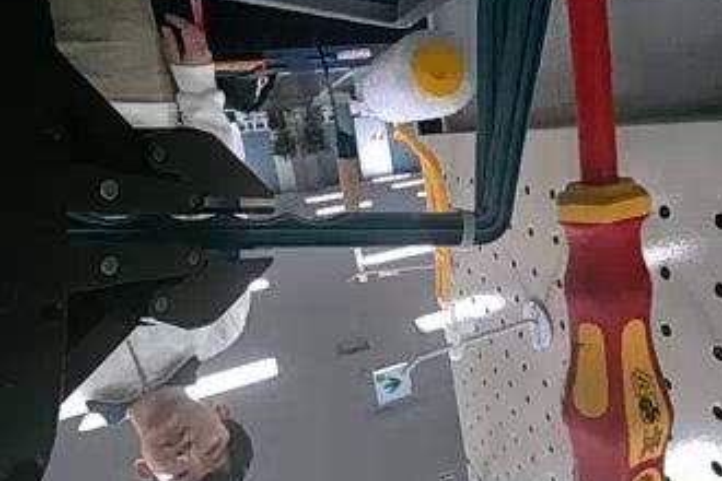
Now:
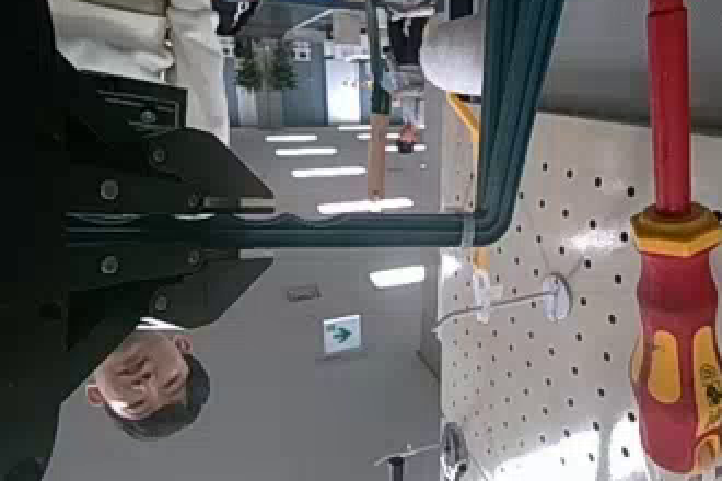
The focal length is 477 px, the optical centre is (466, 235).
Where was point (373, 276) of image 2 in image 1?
[418, 321]
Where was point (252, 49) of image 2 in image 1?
[284, 119]
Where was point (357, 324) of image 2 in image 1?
[406, 373]
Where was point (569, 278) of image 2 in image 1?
[546, 302]
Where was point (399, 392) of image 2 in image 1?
[455, 438]
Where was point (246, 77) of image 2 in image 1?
[281, 146]
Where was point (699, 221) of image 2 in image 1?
moved
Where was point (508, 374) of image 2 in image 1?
[513, 412]
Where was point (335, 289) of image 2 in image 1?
[382, 339]
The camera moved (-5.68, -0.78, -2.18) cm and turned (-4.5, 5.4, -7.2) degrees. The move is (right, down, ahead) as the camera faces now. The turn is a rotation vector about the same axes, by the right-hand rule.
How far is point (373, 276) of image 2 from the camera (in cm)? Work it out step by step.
Match in image 1: (418, 321)
Lens distortion: small
With the camera's turn undone = (418, 321) rotated by (4.5, -5.4, 7.2) degrees = (365, 274)
Parallax in x = 365 - 373 = -8 px, too small to triangulate
Depth ~ 352.6 cm
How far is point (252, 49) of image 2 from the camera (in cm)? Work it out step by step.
Match in image 1: (284, 119)
Lens distortion: small
With the camera's turn undone = (284, 119) rotated by (4.5, -5.4, 7.2) degrees = (245, 46)
Parallax in x = 245 - 252 = -7 px, too small to triangulate
Depth ~ 511.0 cm
